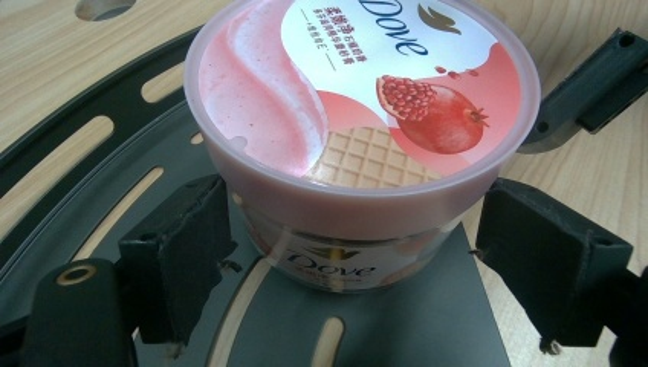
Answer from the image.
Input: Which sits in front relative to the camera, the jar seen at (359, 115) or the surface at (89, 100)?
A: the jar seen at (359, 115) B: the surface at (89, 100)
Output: A: the jar seen at (359, 115)
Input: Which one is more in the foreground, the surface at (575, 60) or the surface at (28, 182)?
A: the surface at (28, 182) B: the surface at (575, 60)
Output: A: the surface at (28, 182)
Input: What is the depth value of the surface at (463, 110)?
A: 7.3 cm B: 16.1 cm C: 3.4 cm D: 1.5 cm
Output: A: 7.3 cm
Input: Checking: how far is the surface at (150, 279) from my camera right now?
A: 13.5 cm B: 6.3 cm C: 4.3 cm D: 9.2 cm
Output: B: 6.3 cm
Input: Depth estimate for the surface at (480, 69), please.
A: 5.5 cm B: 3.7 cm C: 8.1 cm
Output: C: 8.1 cm
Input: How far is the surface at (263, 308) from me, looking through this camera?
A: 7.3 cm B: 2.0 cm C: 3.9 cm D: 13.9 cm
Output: D: 13.9 cm
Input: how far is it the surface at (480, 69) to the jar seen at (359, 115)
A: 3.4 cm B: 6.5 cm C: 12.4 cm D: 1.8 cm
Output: A: 3.4 cm
